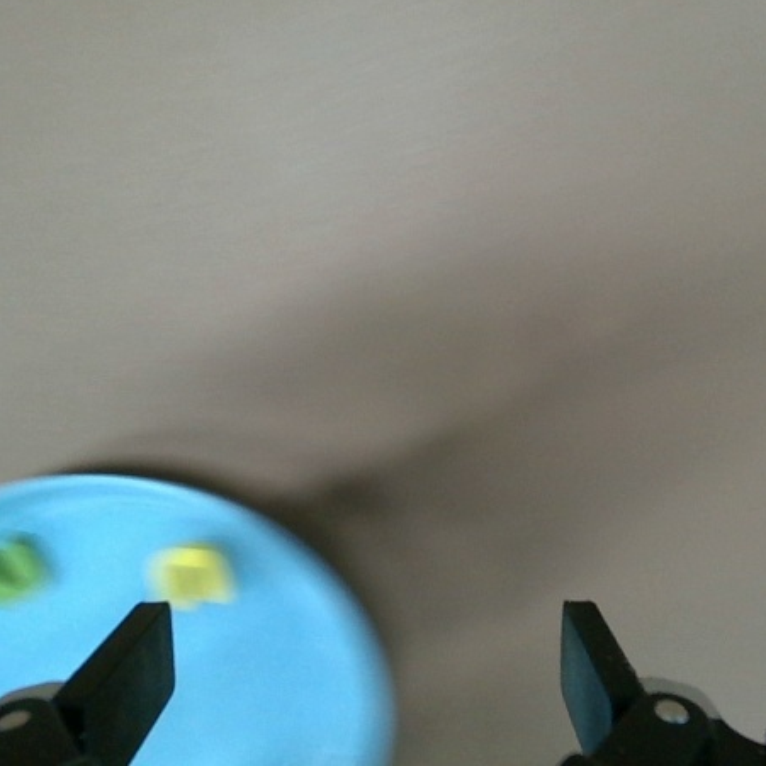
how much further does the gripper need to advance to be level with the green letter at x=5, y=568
3.2 in

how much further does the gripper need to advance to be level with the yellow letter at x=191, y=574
3.3 in

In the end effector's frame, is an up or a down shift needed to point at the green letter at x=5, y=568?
down

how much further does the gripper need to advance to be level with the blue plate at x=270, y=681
3.7 in

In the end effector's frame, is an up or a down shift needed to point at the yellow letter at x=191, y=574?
down

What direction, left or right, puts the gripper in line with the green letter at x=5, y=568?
left

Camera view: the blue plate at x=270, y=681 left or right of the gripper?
left

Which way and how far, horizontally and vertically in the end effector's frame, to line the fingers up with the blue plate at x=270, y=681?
1.8 in left; 2.9 in down

